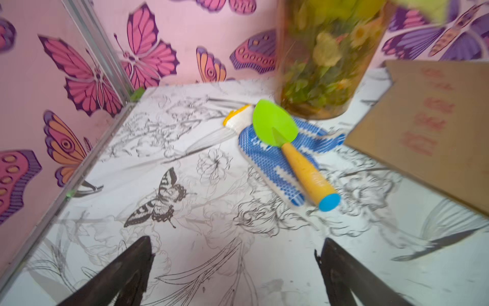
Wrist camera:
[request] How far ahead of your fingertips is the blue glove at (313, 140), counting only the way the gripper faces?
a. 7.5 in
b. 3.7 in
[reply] a.
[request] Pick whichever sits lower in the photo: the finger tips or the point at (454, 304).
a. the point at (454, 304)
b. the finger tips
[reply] a.
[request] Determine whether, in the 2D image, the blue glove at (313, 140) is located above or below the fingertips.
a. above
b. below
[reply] a.
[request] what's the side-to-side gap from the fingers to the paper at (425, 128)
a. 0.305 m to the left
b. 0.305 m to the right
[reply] b.
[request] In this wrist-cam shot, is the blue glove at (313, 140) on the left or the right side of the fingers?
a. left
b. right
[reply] b.
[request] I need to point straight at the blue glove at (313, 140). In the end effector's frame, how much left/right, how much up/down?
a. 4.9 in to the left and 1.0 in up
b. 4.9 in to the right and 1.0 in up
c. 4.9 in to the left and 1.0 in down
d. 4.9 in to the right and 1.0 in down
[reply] d.
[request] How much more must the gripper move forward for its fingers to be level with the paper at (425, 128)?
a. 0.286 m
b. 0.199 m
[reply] b.
